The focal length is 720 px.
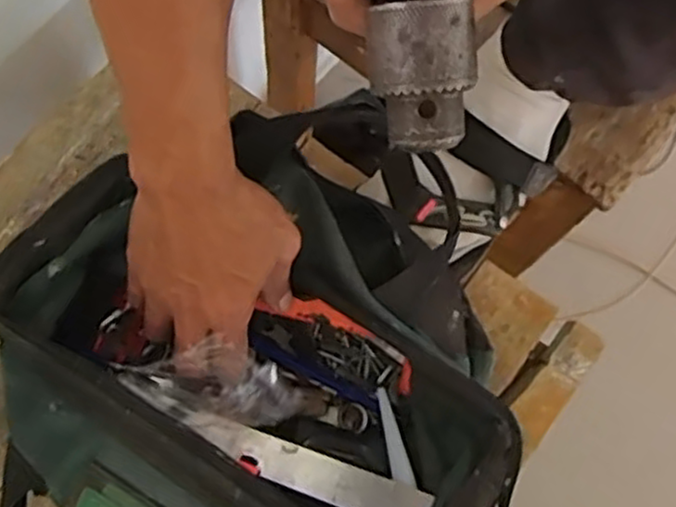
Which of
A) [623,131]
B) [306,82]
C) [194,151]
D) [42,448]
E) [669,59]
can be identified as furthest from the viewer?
[306,82]

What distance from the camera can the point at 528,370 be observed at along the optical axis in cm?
55.7

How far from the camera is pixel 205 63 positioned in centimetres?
33.7

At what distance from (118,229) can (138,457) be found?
0.515ft

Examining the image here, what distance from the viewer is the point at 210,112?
1.167 feet

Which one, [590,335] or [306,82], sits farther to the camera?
[306,82]

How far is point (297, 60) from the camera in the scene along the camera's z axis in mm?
857

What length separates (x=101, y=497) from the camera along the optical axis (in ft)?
1.372

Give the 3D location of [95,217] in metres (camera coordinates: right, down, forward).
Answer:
(-0.171, -0.025, 0.491)

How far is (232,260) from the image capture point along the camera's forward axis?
1.347 ft

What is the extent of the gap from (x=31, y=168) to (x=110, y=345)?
0.175 m

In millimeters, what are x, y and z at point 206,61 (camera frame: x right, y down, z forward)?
(-63, -93, 337)

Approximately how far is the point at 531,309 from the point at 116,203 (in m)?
0.321

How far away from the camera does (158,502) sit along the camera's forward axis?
416 millimetres

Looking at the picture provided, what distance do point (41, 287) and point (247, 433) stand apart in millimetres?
164

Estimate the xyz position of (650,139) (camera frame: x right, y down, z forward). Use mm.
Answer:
(271, -101, 649)

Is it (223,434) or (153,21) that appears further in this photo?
(223,434)

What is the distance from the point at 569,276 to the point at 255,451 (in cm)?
89.3

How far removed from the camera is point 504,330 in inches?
22.25

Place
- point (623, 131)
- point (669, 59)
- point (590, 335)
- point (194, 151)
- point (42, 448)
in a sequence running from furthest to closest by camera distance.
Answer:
point (623, 131), point (590, 335), point (669, 59), point (42, 448), point (194, 151)

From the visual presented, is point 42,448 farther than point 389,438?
No

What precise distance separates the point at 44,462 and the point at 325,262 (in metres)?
0.212

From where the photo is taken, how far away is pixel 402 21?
0.209 metres
